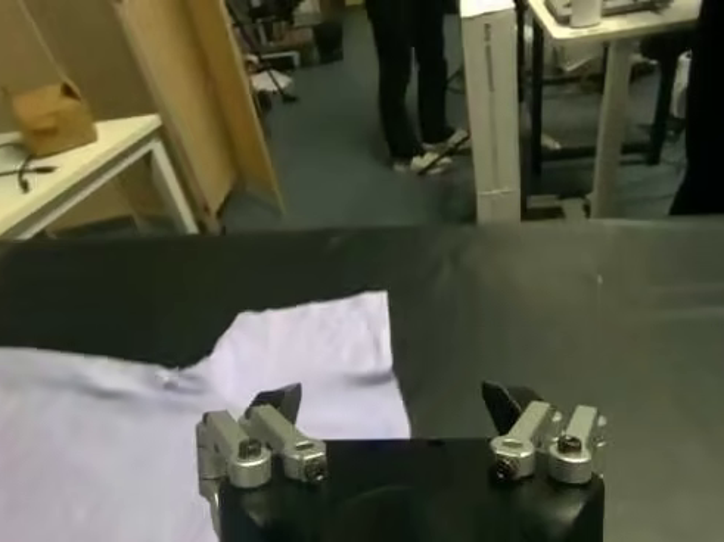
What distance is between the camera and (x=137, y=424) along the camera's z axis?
1.294ft

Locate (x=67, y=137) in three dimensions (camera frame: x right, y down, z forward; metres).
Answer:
(-0.690, -0.312, 1.144)

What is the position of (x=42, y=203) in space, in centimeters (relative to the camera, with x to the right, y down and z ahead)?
(-62.1, -13.0, 94.8)

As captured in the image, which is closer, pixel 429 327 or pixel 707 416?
pixel 707 416

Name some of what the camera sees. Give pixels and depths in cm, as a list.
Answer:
- lavender T-shirt (72, 426): 40.8 cm
- black table (631, 318): 38.3 cm

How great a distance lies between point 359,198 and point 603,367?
6.504 feet

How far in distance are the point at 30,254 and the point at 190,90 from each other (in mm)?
1720

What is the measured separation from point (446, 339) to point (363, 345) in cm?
7.1

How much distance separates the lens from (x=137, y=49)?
1.93 metres

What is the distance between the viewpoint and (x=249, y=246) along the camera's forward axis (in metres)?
0.60

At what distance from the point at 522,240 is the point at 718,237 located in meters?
0.17

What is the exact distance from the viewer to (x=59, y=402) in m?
0.43

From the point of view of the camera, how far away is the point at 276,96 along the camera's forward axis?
3843 mm

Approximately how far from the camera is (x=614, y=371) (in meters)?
0.34

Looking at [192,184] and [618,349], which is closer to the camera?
[618,349]

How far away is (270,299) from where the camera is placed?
500 millimetres

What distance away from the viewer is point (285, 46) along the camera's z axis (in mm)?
4181

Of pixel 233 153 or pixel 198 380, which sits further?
pixel 233 153
